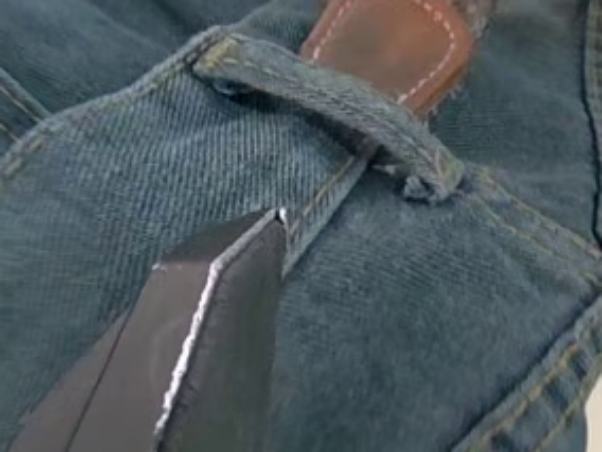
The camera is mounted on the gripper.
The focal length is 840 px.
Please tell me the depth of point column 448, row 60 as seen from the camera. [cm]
Approximately 17.1 cm.
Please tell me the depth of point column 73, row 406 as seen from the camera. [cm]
Roughly 6.7 cm.
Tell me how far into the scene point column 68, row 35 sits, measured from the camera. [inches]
Around 7.2 in.
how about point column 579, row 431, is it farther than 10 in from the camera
no
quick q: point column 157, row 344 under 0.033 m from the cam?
no
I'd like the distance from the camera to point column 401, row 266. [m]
It's 0.157 m away.
